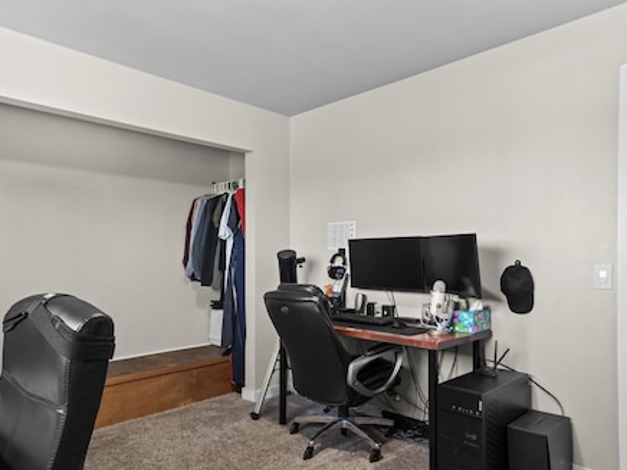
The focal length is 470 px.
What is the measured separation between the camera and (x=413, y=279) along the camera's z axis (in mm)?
3185

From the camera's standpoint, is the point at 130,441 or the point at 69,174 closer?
the point at 130,441

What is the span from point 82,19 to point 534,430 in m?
3.17

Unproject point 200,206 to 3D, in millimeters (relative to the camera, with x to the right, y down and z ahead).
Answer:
(-1063, -267, 4336)

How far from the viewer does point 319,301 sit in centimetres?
262

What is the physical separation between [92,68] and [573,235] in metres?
3.03

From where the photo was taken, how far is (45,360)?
40.0 inches

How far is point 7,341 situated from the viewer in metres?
1.26

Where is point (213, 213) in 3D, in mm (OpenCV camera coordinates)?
(-938, -198, 4322)

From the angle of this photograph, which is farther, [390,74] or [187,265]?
[187,265]

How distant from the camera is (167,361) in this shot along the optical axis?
3883 mm

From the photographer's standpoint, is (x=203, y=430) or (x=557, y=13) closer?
(x=557, y=13)

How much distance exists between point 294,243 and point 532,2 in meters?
2.53

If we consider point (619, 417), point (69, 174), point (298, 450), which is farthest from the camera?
point (69, 174)

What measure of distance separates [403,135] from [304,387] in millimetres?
1917

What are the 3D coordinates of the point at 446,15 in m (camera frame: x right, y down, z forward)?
(0.71, -1.17, 2.54)

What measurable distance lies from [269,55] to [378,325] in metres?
1.86

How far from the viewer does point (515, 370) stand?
2.80m

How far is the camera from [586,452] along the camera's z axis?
8.25 ft

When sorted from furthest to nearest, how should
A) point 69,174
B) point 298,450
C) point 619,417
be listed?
point 69,174, point 298,450, point 619,417

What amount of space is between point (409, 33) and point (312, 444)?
97.8 inches

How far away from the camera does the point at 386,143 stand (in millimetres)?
3564

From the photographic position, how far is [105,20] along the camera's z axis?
2.50 m
